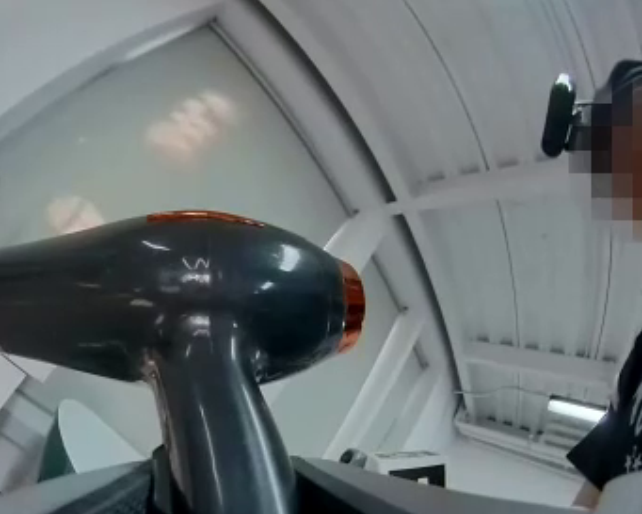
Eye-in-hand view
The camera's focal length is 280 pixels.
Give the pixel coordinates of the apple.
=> apple not visible
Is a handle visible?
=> yes
